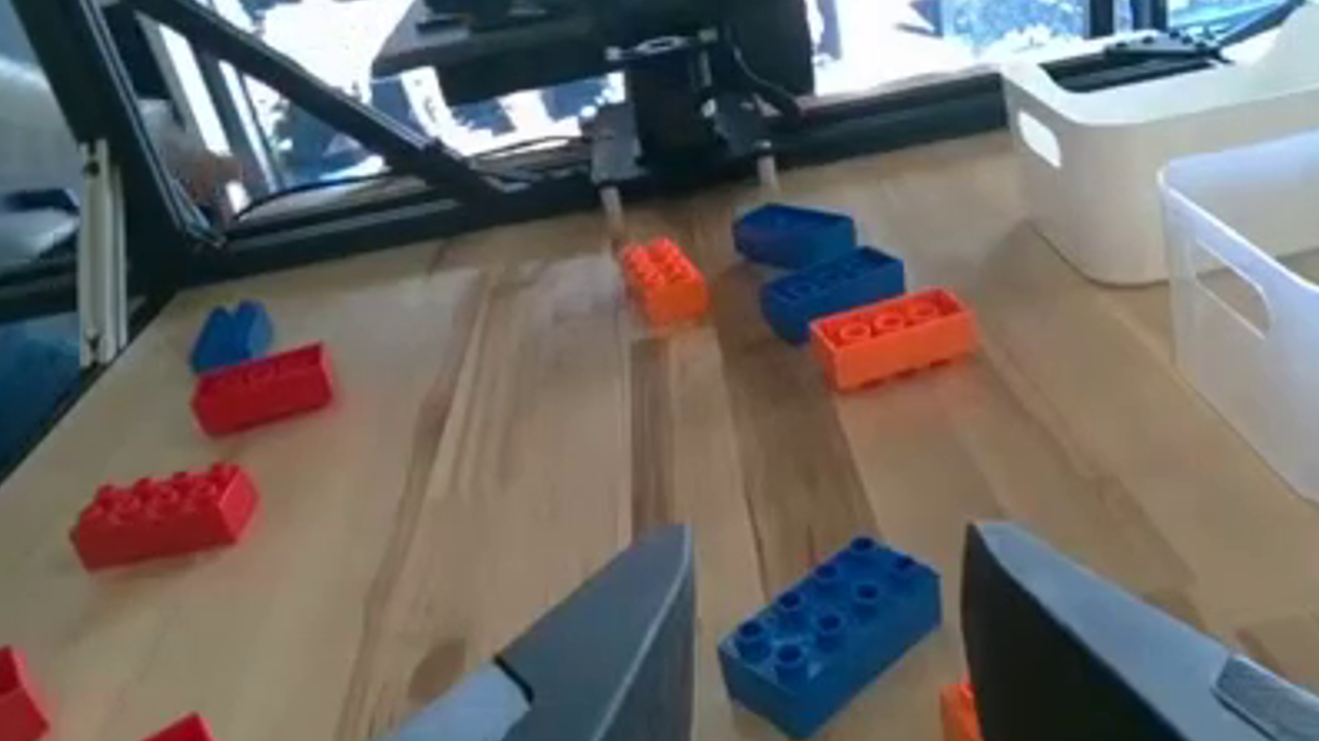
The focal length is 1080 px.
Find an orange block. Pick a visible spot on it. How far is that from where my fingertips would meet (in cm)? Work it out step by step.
Where the fingertips would meet: at (845, 564), depth ~ 10.9 cm
Orange block: at (898, 333), depth ~ 46.1 cm
Forward = object depth - fingertip depth = 46.1 - 10.9 = 35.2 cm
Right of the fingertips ~ 5.7 cm
Down from the fingertips ~ -3.8 cm
Total distance = sqrt(forward**2 + right**2 + down**2) = sqrt(35.2**2 + 5.7**2 + (-3.8)**2) = 35.9 cm
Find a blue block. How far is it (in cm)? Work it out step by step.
Location: (845, 623)
Opposite edges: (745, 706), (911, 563)
Size in pixels = sqrt((911 - 745)**2 + (706 - 563)**2) = 219 px
True size ~ 6.6 cm
Distance from the camera = focal length * true size / size in pixels = 1080 * 6.6 / 219 = 32.5 cm
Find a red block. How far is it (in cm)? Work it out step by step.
Location: (181, 513)
Opposite edges: (157, 479), (172, 557)
Size in pixels = sqrt((172 - 157)**2 + (557 - 479)**2) = 79 px
True size ~ 3.3 cm
Distance from the camera = focal length * true size / size in pixels = 1080 * 3.3 / 79 = 45.1 cm
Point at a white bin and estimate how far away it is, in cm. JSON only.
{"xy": [1104, 141], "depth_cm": 47.4}
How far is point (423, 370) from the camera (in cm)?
55.5
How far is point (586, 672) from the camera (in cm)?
7.2
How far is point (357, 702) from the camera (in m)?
0.34
